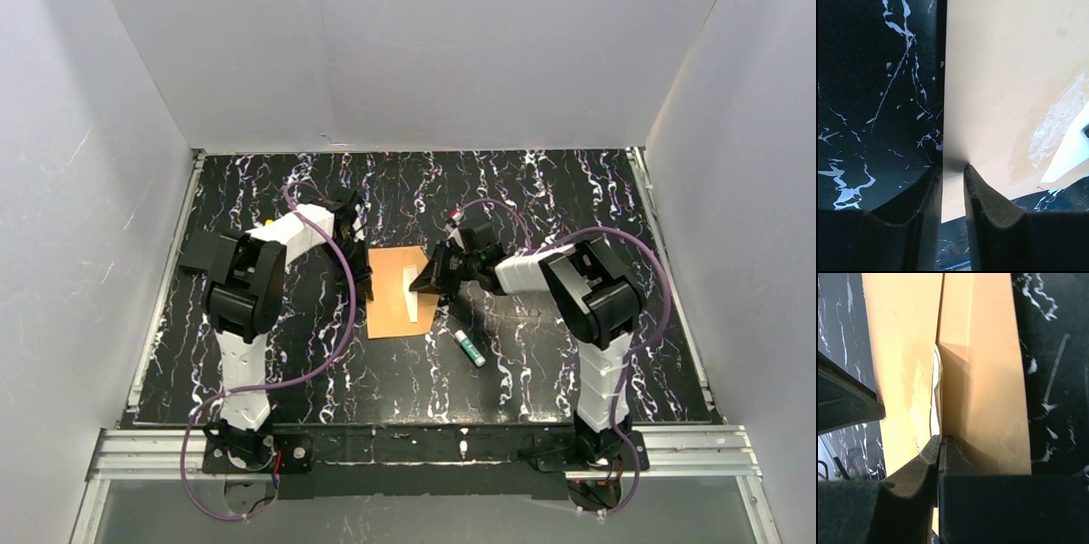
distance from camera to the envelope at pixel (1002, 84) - 10.8 cm
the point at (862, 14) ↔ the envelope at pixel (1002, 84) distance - 6.2 cm
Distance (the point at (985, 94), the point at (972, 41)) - 2.8 cm
